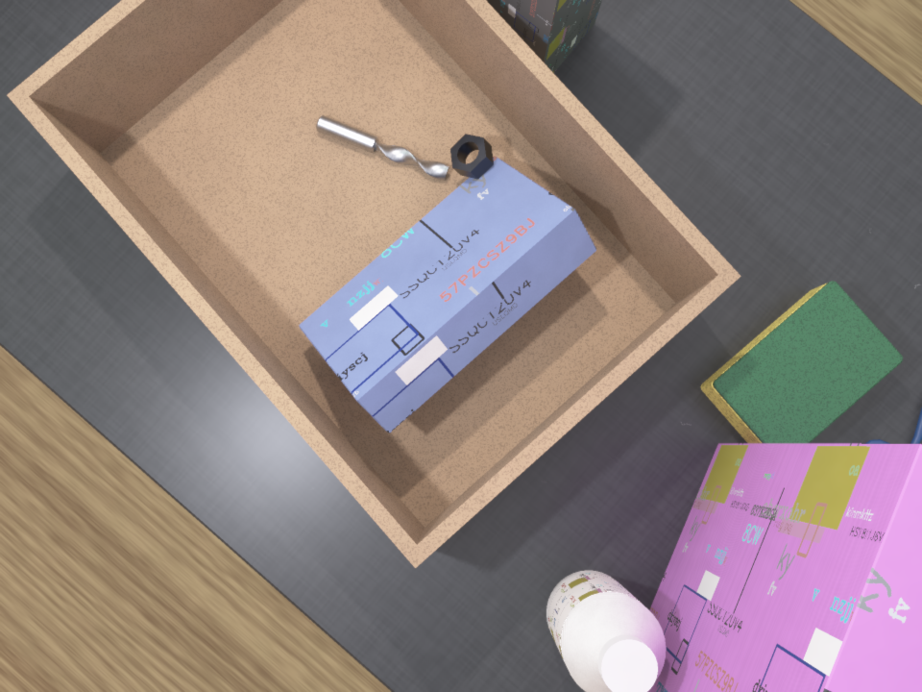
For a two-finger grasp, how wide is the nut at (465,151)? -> Approximately 29 millimeters.
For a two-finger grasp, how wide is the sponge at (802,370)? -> Approximately 75 millimeters.
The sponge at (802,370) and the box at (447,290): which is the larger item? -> The box.
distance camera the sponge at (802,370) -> Approximately 654 millimeters.
